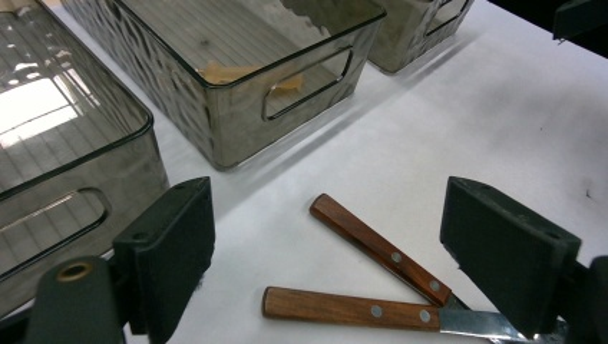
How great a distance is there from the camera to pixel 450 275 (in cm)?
19.7

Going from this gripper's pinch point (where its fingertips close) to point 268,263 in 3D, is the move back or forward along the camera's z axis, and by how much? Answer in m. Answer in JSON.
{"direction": "forward", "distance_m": 0.071}

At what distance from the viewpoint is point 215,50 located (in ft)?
0.928

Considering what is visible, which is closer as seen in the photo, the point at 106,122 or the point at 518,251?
the point at 518,251

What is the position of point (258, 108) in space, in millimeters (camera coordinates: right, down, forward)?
(-26, -38, 187)

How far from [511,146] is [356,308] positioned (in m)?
0.214

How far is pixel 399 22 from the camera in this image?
0.882 ft

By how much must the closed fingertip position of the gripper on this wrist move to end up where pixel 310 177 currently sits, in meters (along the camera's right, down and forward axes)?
(-0.005, -0.003, 0.110)

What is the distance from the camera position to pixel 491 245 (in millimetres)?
79

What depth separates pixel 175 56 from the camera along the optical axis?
16.2 centimetres

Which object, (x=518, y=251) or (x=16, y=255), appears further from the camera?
(x=16, y=255)

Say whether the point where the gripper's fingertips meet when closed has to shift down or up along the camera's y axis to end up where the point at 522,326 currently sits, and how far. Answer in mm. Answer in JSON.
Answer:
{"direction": "down", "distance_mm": 29}

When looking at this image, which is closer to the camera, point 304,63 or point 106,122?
point 304,63

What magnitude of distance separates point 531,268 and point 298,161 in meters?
0.172

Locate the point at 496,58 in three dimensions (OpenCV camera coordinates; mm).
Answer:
(228, -133, 362)

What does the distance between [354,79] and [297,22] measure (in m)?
0.084

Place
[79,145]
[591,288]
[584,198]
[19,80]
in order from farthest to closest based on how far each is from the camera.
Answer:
1. [584,198]
2. [19,80]
3. [79,145]
4. [591,288]

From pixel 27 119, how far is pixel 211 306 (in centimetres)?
18.1

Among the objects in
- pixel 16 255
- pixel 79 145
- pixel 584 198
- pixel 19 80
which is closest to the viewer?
pixel 16 255

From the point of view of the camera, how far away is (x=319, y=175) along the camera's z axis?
0.737 ft

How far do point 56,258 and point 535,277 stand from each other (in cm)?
18.3

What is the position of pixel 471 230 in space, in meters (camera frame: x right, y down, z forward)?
(0.047, 0.016, 0.086)

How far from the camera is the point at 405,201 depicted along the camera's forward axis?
0.733 feet

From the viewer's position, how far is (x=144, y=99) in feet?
0.783

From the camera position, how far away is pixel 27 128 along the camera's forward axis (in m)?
0.207

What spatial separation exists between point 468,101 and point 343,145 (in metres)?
0.152

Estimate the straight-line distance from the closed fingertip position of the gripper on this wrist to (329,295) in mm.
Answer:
84
